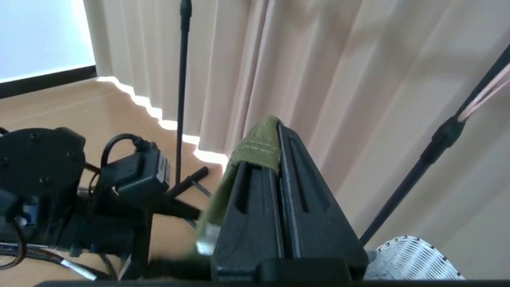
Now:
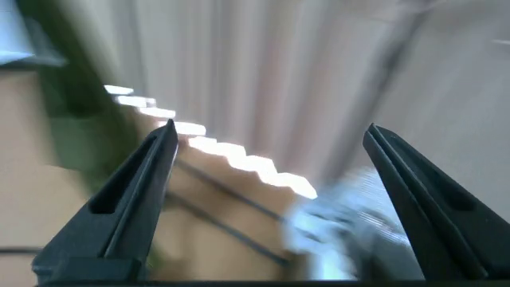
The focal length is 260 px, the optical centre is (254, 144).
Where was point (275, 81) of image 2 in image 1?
[313, 128]
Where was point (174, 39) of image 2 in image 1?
[220, 76]
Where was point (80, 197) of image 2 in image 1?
hidden
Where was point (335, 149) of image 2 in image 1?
[365, 203]
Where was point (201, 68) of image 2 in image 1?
[241, 105]
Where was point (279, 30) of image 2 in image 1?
[324, 82]
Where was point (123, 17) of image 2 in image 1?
[178, 50]
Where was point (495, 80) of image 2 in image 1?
out of view
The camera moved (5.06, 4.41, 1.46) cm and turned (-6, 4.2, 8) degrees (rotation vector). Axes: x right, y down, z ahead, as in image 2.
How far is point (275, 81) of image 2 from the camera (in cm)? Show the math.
Same point in image 1: (313, 128)
Lens distortion: small
Corrected for the turn = (313, 128) rotated by (6, -4.2, -8) degrees = (289, 94)
Disparity in x = 289 - 275 = 14 px
Pixels from centre = 289 - 254 = 35 px
Depth = (focal length * move right - pixels from centre * move ahead) / disparity = (260 * 5.06 - 35 * 1.46) / 14 = (1315.6 - 51.1) / 14 = 1264.5 / 14 = 90.3 cm
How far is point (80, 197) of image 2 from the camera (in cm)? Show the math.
Same point in image 1: hidden, so can't triangulate
Depth: about 106.3 cm
